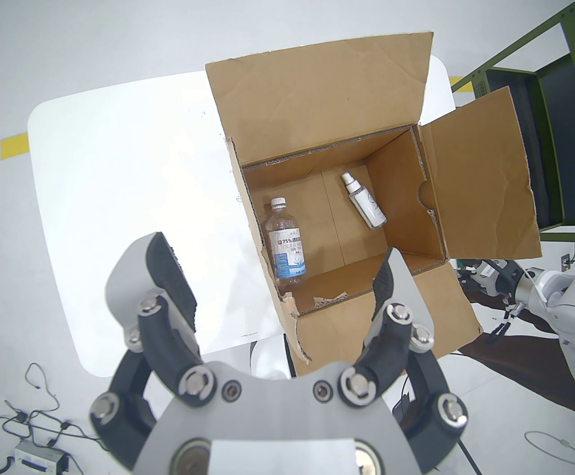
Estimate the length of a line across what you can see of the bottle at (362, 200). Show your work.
Real size ~ 14.1 cm
Opposite edges: (344, 172), (380, 226)
Size in the image = sqrt((380 - 344)**2 + (226 - 172)**2) = 65 px
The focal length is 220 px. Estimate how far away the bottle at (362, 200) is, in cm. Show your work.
Depth = focal length * real size / size in the image = 220 * 14.1 / 65 = 47.7 cm
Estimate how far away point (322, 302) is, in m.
0.332
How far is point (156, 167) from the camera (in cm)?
43.5
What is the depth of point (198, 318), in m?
0.457
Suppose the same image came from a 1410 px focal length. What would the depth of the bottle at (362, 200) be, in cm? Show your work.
Depth = focal length * real size / size in the image = 1410 * 14.1 / 65 = 305.9 cm
